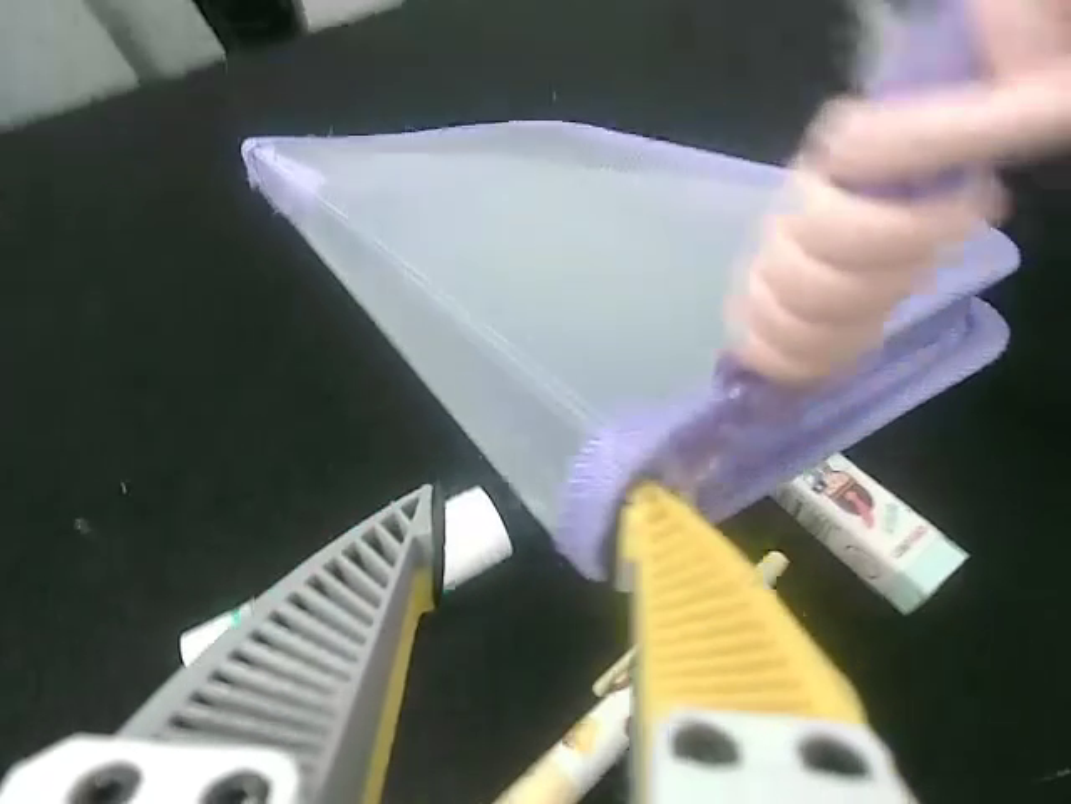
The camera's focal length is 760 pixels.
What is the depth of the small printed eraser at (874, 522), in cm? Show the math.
Real size: about 2.3 cm
Edges: (842, 561), (896, 497)
Size in the image = sqrt((896 - 842)^2 + (561 - 497)^2) = 84 px
Distance = focal length * real size / size in the image = 760 * 2.3 / 84 = 20.8 cm
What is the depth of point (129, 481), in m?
0.246
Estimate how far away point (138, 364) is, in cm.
27.8
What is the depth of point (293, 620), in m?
0.095
